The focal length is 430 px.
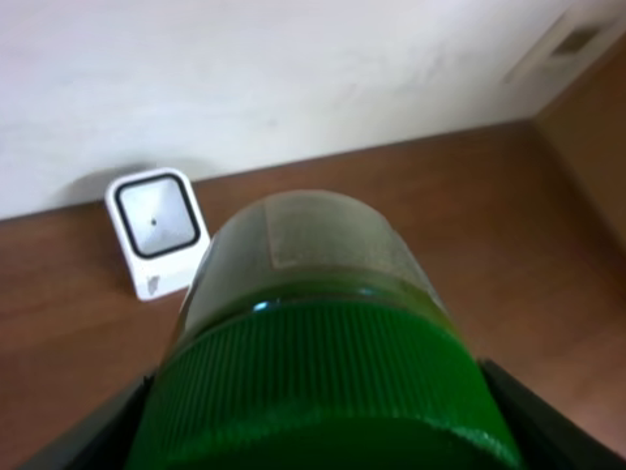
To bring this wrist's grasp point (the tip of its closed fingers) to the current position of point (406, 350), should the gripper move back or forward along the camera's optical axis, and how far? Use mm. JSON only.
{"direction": "back", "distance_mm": 27}

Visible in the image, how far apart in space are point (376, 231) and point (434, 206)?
2.053ft

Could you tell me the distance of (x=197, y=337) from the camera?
7.4 cm

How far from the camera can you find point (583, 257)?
2.490 feet

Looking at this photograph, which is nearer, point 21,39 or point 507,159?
point 21,39

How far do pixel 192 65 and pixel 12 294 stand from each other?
0.305 meters

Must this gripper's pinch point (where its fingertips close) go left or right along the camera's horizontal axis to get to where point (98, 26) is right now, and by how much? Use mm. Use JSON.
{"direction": "left", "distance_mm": 167}

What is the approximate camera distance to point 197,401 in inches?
2.46

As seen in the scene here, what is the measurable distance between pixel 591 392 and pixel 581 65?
58.6 cm

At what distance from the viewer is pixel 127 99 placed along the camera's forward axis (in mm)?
404

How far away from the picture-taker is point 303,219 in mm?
100

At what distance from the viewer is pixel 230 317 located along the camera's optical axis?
7.3cm

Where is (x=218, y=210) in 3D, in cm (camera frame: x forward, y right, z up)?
(57.1, -12.6, 3.2)

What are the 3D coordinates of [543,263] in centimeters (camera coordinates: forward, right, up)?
(71.9, 39.9, -4.9)

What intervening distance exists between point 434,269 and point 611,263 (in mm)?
401

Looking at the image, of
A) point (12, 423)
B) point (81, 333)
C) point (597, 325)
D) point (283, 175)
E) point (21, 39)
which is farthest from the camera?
point (597, 325)

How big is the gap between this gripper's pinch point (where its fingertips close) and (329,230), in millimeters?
35

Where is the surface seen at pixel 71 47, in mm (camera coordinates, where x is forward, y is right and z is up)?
(334, -189, 146)

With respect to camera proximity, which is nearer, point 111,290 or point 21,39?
point 21,39

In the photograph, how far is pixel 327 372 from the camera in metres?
0.061

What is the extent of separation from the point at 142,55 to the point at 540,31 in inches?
21.93

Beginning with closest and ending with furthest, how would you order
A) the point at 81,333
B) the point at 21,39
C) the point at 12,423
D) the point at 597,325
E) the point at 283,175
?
the point at 21,39 < the point at 12,423 < the point at 81,333 < the point at 283,175 < the point at 597,325

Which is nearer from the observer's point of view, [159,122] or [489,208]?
[159,122]

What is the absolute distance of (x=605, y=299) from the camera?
72.7 cm

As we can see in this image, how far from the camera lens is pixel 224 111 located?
47.9 centimetres

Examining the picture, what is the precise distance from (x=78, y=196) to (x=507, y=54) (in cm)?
62.8

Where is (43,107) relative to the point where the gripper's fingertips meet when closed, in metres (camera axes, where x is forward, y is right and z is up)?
(0.278, -0.236, 0.145)
